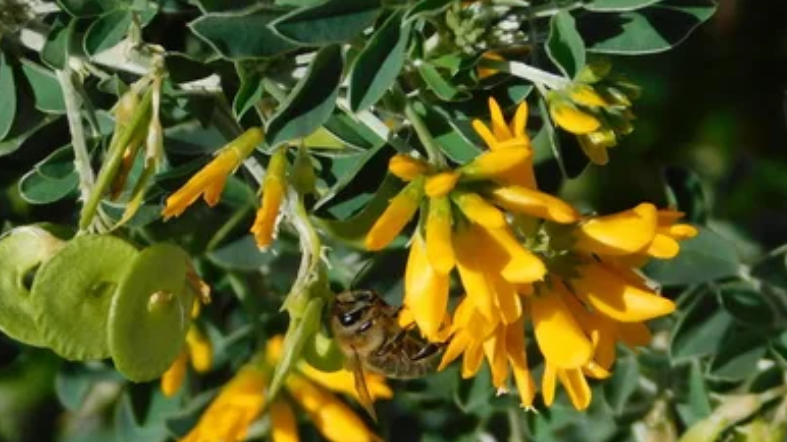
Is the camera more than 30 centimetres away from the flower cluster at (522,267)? No
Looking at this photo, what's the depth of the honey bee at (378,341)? 23.3 centimetres
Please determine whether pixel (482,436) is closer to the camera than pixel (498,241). No
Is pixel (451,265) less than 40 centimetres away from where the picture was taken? Yes
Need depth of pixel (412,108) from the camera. 22.5 centimetres
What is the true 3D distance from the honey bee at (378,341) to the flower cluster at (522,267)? 3.0 centimetres
